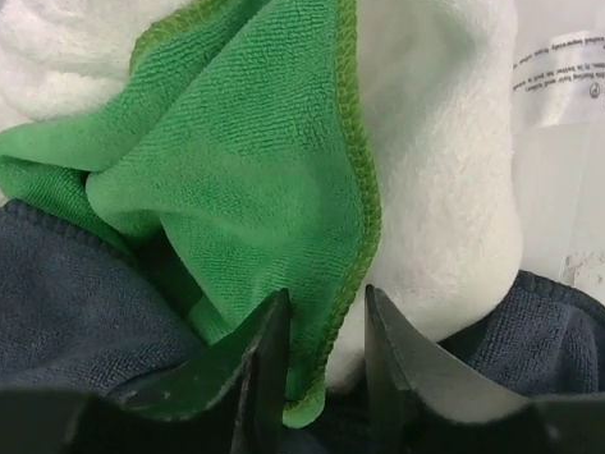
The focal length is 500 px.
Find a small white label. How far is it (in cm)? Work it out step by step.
Position in the image: (583, 76)
Endpoints: (571, 33), (584, 120)
Apparent size = √((584 - 571)² + (120 - 33)²) = 88 px
True size ≈ 2.6 cm
Distance = focal length · true size / apparent size = 500 · 2.6 / 88 = 14.8 cm
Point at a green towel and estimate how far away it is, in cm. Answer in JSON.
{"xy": [225, 169], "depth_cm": 13.8}
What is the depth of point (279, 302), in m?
0.13
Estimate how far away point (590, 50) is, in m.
0.15
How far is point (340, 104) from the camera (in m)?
0.12
